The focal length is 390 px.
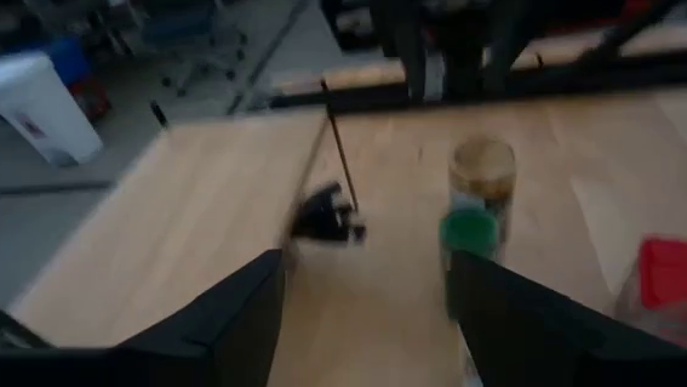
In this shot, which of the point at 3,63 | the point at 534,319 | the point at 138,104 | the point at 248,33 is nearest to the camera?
the point at 534,319

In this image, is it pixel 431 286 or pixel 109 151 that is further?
pixel 109 151

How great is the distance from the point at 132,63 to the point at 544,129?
396.7 centimetres

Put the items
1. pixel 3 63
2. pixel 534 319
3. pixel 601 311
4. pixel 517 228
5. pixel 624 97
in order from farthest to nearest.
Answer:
pixel 3 63 → pixel 624 97 → pixel 517 228 → pixel 601 311 → pixel 534 319

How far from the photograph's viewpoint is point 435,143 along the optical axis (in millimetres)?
566

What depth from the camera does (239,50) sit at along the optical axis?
3292 mm

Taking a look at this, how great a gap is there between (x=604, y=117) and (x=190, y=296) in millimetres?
557

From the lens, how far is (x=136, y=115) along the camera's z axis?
109.48 inches

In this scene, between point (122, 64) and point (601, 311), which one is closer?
point (601, 311)

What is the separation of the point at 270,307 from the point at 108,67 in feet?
14.34

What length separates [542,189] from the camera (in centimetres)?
45.9

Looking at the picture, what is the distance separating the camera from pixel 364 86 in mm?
713

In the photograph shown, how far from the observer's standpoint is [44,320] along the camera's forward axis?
0.26 metres

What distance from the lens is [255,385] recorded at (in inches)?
3.08

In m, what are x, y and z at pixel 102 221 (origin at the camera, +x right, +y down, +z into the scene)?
(-0.212, 0.024, 0.336)

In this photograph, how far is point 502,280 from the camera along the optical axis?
0.276ft

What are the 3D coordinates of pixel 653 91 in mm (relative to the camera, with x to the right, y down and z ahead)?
(431, -141, 553)

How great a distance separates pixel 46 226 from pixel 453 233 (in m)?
2.35

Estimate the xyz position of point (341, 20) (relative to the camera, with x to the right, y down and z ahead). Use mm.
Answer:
(-2, -127, 289)

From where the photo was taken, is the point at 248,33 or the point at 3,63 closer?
the point at 3,63

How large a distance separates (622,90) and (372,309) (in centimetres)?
48.8

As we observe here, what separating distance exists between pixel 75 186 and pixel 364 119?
2.24m

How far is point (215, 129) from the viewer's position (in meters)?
0.42
